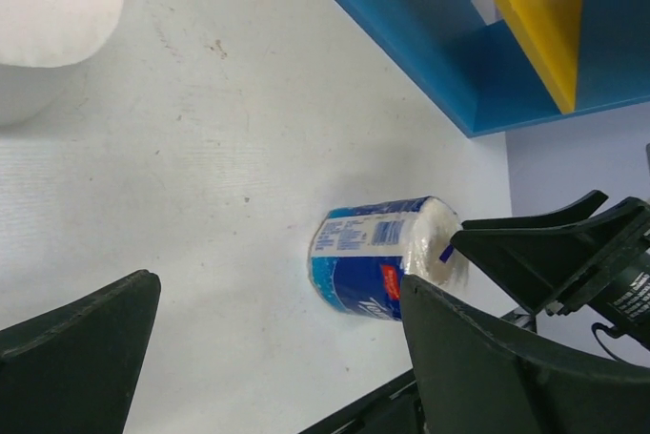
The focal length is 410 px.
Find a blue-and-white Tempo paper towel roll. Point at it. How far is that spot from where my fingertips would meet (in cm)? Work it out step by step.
Where the fingertips would meet: at (276, 281), depth ≈ 14.9 cm
Blue-and-white Tempo paper towel roll: at (381, 240), depth ≈ 34.3 cm
Forward = object depth − fingertip depth = 34.3 − 14.9 = 19.4 cm
Right of the fingertips ≈ 8.0 cm
Down from the fingertips ≈ -1.2 cm
Straight-line distance = √(forward² + right² + down²) = √(19.4² + 8.0² + (-1.2)²) = 21.0 cm
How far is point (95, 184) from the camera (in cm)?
27.9
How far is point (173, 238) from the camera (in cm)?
31.4
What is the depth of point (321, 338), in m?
0.41
